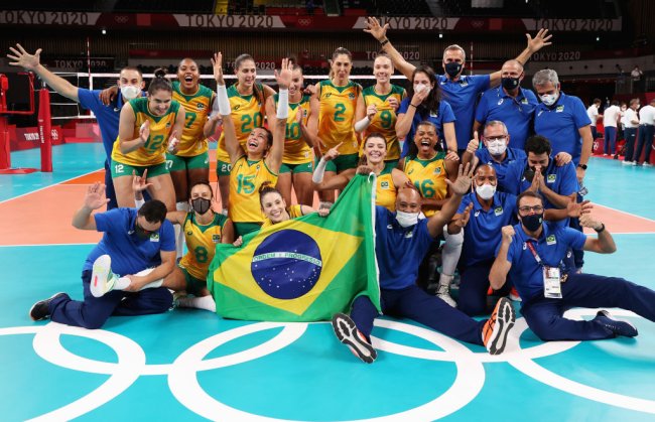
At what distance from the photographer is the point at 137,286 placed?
191 inches

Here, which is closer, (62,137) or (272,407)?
(272,407)

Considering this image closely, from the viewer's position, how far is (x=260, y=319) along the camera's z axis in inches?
195

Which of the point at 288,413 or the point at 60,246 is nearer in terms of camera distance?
the point at 288,413

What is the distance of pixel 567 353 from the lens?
425 centimetres

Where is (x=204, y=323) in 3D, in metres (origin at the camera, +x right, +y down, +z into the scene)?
(-1.07, 0.98, 4.94)

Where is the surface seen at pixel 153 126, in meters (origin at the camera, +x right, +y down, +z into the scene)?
(-1.75, -0.85, 5.72)

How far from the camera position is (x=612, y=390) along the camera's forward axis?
365cm

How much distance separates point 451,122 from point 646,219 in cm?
535

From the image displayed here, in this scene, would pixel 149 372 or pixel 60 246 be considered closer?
pixel 149 372

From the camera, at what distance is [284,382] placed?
3771 millimetres

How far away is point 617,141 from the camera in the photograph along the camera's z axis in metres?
22.0

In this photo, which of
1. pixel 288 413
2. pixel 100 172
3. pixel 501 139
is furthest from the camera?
pixel 100 172

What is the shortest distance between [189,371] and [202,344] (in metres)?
0.50

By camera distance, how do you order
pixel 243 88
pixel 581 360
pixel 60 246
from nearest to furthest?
pixel 581 360, pixel 243 88, pixel 60 246

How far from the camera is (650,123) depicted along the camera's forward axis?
17.0m

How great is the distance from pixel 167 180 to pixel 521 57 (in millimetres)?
4229

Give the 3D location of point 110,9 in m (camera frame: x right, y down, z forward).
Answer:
(-13.16, -12.22, 34.53)

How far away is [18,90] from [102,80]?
1489 centimetres

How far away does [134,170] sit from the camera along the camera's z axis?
5945 millimetres

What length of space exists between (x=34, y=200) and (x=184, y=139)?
20.2 feet

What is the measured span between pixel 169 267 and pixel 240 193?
1060 millimetres

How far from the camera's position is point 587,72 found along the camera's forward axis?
112 feet
